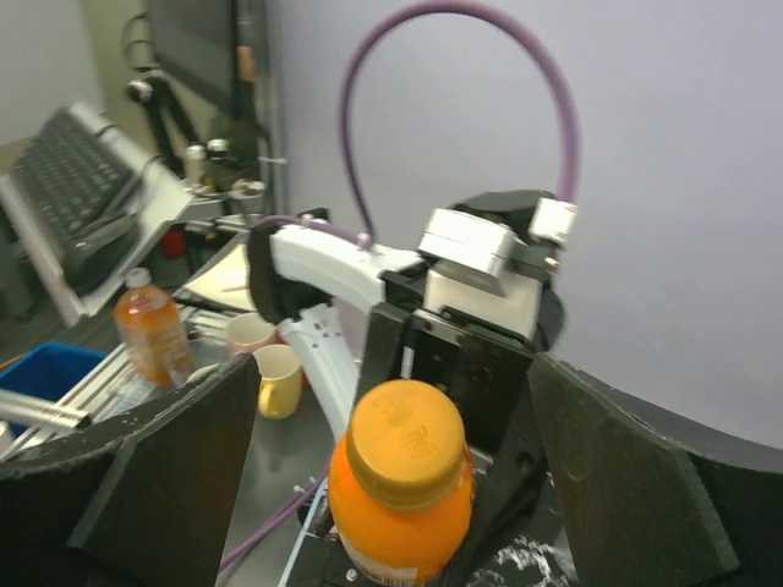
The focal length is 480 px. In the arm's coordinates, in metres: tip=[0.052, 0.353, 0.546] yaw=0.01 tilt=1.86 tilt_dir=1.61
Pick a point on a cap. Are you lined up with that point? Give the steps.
Cap: pixel (406, 431)
Going straight down, the gripper lands at: (384, 414)
Gap right in the picture ≈ 0.008 m
Gap up in the picture ≈ -0.005 m
Picture right, in the arm's axes = (cos(yaw), sin(yaw)) = (cos(0.01), sin(0.01)) = (1.000, 0.010)
Picture up, in the arm's axes = (-sin(yaw), cos(yaw)) = (-0.010, 1.000)
Move = gap right × picture right + gap up × picture up = 0.008 × (1.000, 0.010) + (-0.005) × (-0.010, 1.000) = (0.008, -0.005) m
Target = tip + move = (0.052, 0.353) + (0.008, -0.005) = (0.060, 0.348) m
Distance to move = √(0.008² + (-0.005)²) = 0.009 m
Lined up (within 0.02 m)? 0.009 < 0.02, so yes
